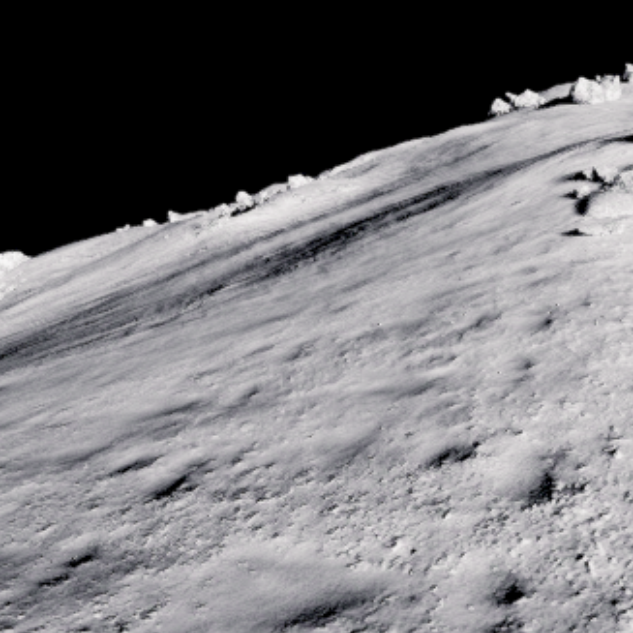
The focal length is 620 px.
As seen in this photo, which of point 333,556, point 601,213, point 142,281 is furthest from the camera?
point 142,281

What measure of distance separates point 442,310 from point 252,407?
3.99 m

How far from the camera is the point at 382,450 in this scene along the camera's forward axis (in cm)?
688

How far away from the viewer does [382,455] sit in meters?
6.75

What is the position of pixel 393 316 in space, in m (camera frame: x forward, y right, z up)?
(11.50, 1.41, -0.05)

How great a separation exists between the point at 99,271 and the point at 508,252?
39.7 meters

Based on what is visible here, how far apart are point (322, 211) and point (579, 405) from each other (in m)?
39.4

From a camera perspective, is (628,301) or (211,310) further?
(211,310)

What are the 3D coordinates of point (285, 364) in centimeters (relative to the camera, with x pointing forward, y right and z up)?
(1055, -54, -87)

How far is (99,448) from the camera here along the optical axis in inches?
349

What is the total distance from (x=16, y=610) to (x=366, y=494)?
3397 millimetres

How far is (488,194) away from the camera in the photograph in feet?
65.5

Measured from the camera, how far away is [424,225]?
1905cm

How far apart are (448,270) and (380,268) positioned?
241cm

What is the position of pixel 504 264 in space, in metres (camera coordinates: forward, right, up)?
(12.75, 3.76, 0.99)

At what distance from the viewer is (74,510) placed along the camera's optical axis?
7112mm

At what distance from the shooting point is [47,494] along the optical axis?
302 inches

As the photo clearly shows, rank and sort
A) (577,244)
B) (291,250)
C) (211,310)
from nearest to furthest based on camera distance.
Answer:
(577,244)
(211,310)
(291,250)

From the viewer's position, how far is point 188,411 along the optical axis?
964cm

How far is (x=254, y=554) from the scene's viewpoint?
5.53 metres

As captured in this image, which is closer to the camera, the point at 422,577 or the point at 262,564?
the point at 422,577

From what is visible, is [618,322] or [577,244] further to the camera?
[577,244]

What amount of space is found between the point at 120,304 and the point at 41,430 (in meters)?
21.2
